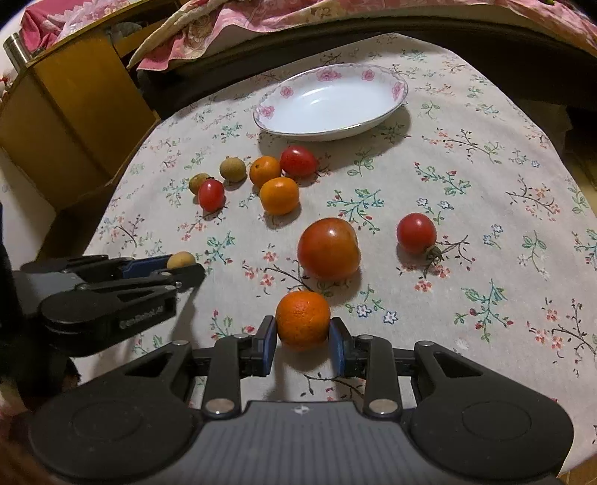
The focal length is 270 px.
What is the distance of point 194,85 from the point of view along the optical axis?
0.44 metres

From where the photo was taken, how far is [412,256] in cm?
18.9

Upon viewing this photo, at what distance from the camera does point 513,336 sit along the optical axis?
13.6cm

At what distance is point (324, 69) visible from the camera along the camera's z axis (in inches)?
12.87

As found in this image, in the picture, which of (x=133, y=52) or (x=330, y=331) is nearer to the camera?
(x=330, y=331)

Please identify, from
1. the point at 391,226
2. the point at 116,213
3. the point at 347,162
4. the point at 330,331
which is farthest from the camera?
the point at 116,213

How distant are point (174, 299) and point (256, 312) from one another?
6.5 centimetres

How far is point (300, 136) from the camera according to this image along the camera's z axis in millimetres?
247

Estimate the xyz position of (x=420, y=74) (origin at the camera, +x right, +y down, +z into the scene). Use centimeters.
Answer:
(17.7, -27.3, 31.5)

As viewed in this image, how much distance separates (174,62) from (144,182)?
0.27 metres

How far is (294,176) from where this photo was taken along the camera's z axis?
0.27 m

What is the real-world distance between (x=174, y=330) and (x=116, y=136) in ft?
2.83

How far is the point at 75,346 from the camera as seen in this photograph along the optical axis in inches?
3.56

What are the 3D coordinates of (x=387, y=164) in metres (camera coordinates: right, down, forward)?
(0.080, -0.088, 0.240)

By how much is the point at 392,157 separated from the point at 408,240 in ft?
0.35

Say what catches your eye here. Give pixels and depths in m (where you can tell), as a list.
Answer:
- cherry tomato (416, 232): 0.173 m
- wooden cabinet (67, 111)
- large tomato (328, 247): 0.170 m
- orange mandarin (303, 317): 0.137 m

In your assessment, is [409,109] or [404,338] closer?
[404,338]

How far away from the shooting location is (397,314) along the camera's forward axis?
171 mm
